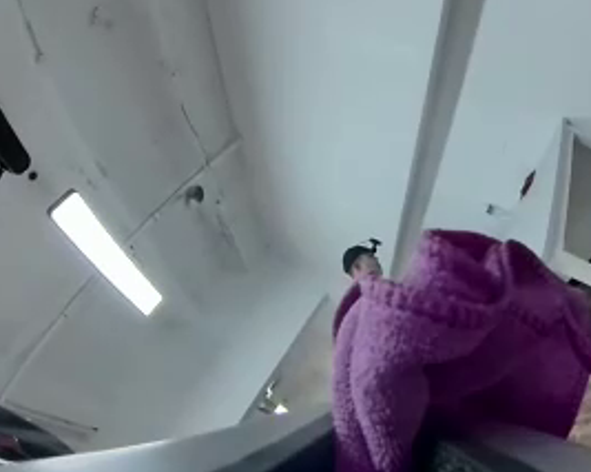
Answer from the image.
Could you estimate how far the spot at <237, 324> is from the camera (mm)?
3670 millimeters

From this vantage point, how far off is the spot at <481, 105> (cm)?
155.2 centimeters

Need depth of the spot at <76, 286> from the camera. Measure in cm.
256.6 centimeters

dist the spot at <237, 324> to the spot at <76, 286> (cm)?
166.2 centimeters

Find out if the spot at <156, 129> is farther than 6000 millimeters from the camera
no

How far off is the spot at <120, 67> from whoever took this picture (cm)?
204.6 centimeters

